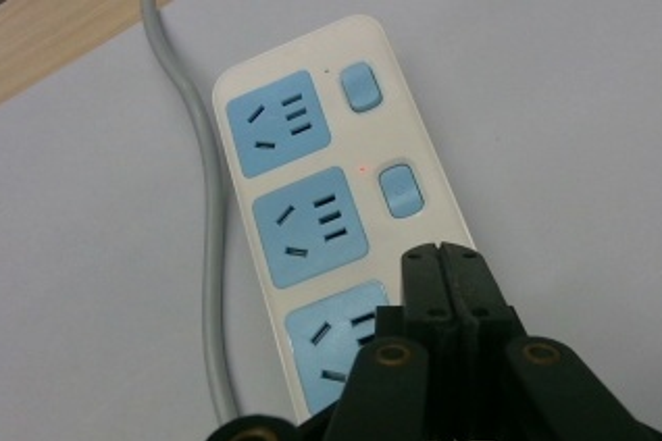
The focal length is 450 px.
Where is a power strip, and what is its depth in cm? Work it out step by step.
Position in the image: (344, 194)
Edges: (248, 239), (447, 185)
Size in the image = √((447 - 248)² + (239 - 185)²) = 206 px
Actual size ≈ 7.0 cm
Distance = focal length × actual size / size in the image = 450 × 7.0 / 206 = 15.3 cm
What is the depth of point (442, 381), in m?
0.081
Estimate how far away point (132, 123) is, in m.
0.213
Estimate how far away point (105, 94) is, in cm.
22.0
